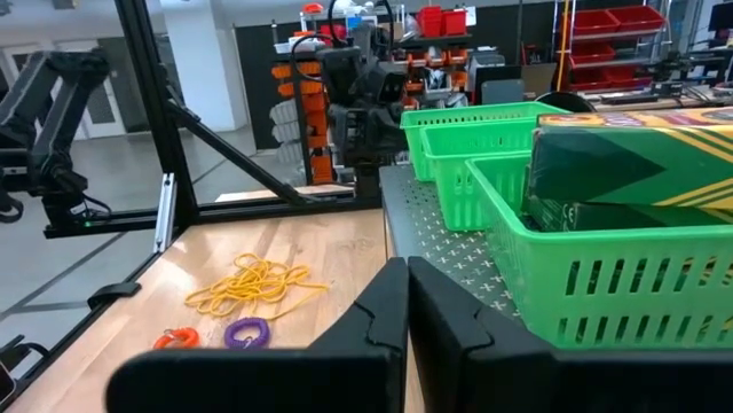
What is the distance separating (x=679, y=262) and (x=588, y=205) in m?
0.033

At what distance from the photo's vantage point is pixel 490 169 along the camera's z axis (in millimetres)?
221

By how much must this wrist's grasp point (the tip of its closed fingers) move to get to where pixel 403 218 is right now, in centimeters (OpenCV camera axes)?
(1.7, -0.9, 17.6)

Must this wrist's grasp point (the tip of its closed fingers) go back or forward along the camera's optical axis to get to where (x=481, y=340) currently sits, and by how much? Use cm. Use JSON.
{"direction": "back", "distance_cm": 4.9}

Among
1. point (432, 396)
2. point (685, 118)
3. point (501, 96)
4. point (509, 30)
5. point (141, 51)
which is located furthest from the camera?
point (509, 30)

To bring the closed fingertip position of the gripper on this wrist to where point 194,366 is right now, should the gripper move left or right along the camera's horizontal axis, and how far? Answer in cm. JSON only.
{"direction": "left", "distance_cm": 2.7}

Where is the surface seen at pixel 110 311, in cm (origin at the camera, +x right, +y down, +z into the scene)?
(-33.1, 13.5, 47.3)

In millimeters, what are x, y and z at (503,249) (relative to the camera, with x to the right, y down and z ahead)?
(60, 19, 164)

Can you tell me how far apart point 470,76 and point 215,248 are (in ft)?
6.859

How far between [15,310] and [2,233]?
5.230 ft

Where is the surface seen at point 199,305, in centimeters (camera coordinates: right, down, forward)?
(-21.2, 12.5, 46.6)

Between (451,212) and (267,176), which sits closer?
(451,212)

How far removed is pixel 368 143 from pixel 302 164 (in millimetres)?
2516

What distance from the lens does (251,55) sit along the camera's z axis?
3.687 meters

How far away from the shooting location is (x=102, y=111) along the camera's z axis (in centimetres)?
459.1

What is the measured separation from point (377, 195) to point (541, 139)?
0.590m

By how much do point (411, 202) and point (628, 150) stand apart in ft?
0.644

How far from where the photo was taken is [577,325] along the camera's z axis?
13.3 centimetres

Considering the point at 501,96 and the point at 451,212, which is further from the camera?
the point at 501,96

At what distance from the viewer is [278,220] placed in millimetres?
718

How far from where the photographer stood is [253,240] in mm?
643

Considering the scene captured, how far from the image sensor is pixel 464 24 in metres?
2.230

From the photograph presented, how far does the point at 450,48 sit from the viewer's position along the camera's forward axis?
7.568 feet

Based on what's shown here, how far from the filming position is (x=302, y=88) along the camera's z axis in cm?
279.2

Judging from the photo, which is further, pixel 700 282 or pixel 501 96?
pixel 501 96

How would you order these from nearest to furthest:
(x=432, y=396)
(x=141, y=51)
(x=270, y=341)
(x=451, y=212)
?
(x=432, y=396) → (x=451, y=212) → (x=270, y=341) → (x=141, y=51)

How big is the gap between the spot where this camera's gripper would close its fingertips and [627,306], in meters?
0.084
